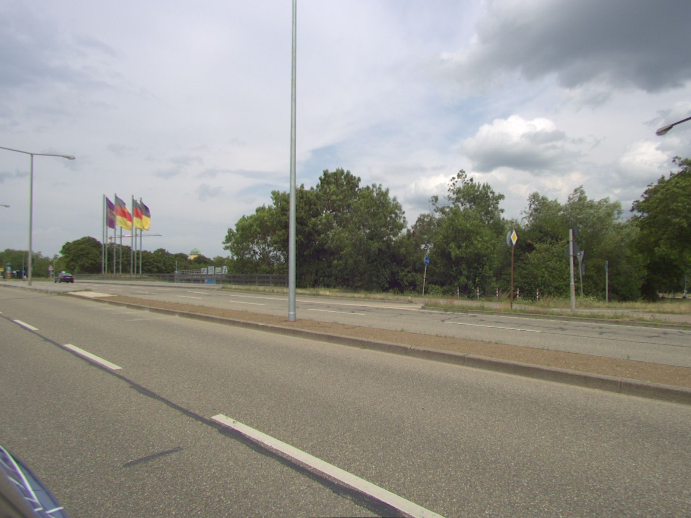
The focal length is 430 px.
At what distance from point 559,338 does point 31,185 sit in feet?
129

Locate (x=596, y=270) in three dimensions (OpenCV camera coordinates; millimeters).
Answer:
(18260, 825, 30631)

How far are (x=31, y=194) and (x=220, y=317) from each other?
31.9 metres

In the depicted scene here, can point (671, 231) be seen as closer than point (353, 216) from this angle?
Yes

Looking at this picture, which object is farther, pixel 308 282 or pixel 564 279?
pixel 308 282

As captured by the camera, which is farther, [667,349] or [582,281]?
[582,281]

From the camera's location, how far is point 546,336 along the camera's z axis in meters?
9.17

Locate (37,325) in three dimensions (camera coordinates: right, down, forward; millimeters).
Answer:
(-7917, 1673, 11429)

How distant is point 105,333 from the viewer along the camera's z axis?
32.2ft

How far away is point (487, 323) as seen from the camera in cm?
1199

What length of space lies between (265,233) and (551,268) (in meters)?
24.1

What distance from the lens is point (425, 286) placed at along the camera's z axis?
3127 cm

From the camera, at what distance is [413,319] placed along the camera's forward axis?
521 inches

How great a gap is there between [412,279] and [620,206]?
712 inches

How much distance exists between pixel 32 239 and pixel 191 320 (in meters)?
30.0

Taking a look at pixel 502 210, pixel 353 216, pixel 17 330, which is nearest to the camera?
pixel 17 330

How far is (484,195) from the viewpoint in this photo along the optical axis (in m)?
44.6

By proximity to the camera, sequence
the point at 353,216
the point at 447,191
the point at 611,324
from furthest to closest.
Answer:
the point at 447,191
the point at 353,216
the point at 611,324

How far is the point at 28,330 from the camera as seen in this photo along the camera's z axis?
34.0ft

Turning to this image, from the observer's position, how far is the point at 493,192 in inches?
1761

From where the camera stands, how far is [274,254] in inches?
1913

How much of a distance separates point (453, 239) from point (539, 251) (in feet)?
21.0

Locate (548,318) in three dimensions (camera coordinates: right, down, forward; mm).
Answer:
(6691, 1909, 13918)
